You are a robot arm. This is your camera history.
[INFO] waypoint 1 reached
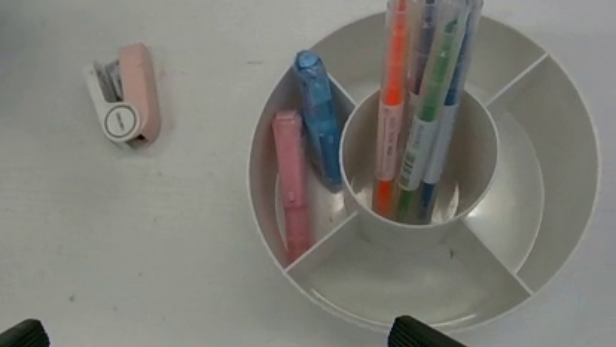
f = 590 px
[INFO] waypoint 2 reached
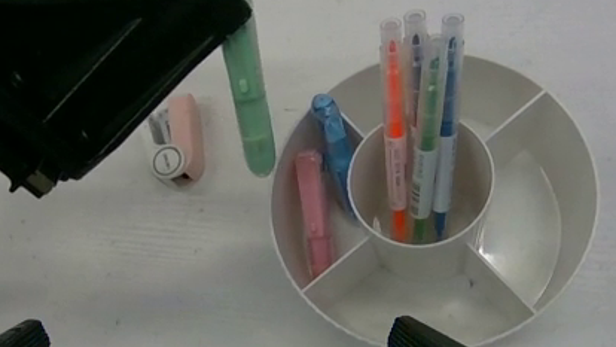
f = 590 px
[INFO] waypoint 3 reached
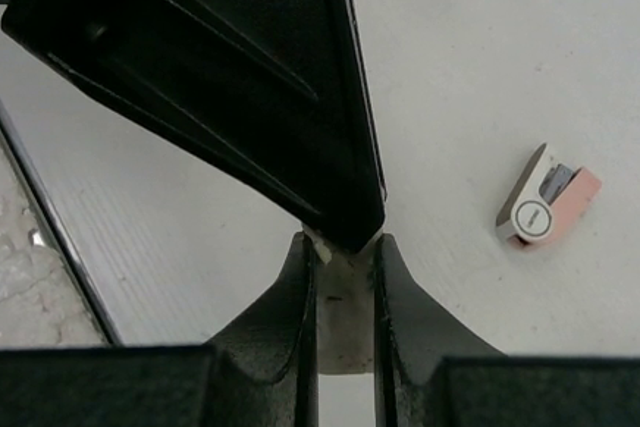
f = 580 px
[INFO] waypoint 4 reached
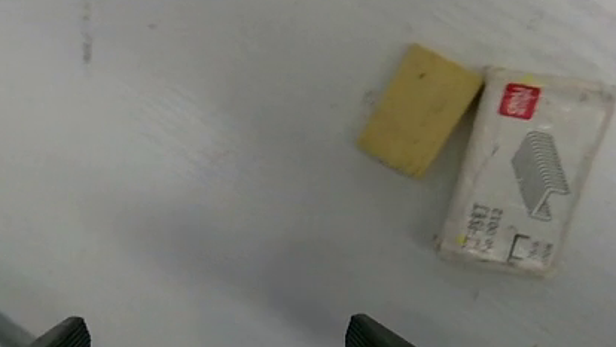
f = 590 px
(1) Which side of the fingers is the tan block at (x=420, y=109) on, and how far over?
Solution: right 5.6 cm
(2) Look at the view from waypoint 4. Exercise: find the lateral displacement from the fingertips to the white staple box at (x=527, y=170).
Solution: right 8.1 cm
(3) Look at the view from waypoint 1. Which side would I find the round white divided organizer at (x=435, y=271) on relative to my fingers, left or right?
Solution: right
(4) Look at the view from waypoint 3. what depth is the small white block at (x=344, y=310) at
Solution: ~15.2 cm
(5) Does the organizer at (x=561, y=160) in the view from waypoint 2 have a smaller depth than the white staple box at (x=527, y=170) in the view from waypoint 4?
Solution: no
